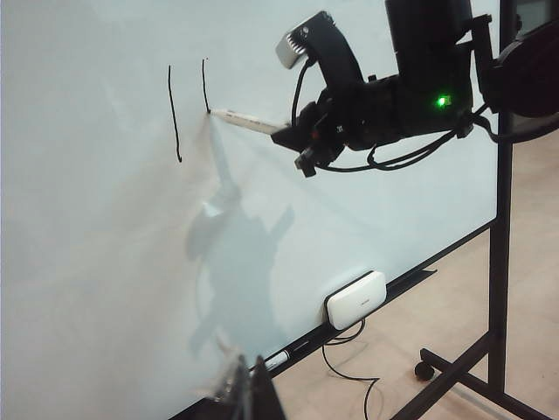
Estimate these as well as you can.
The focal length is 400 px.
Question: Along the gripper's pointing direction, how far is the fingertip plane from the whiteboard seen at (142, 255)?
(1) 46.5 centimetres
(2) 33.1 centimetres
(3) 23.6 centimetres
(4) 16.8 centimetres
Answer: 2

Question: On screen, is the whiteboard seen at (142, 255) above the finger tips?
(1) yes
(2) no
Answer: 1

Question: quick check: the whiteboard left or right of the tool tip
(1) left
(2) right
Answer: 1

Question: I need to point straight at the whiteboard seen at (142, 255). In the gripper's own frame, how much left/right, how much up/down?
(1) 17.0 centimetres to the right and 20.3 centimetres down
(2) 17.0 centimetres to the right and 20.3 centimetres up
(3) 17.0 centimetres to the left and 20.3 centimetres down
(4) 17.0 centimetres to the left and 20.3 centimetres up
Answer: 3

